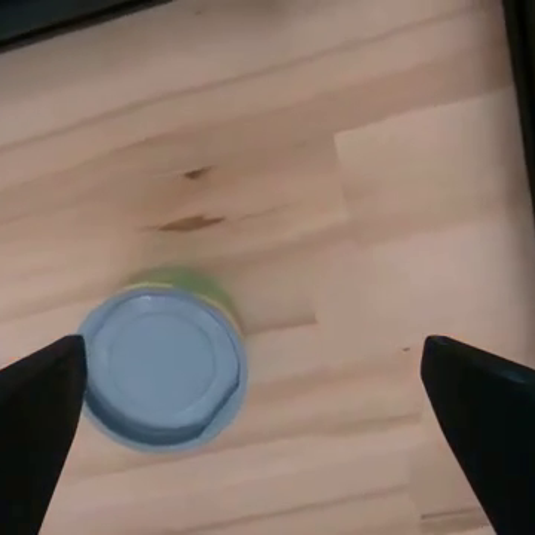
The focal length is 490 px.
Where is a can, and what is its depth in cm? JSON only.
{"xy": [162, 369], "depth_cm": 18.5}
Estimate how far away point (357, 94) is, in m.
0.195
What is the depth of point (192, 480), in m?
0.225
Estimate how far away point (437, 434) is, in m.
0.216
